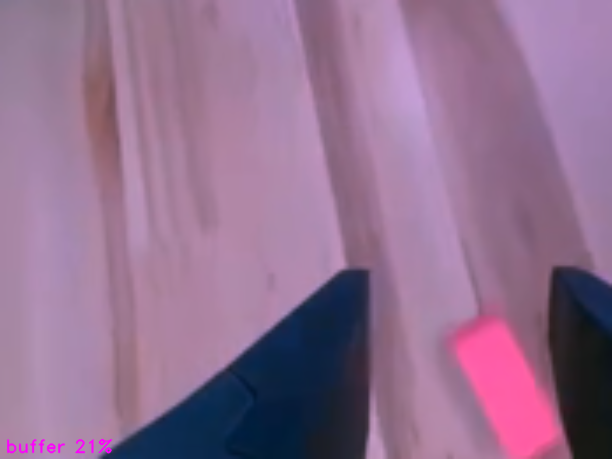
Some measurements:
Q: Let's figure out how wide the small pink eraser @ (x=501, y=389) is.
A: 22 mm
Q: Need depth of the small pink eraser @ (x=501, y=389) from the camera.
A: 269 mm
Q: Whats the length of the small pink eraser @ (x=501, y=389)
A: 51 mm
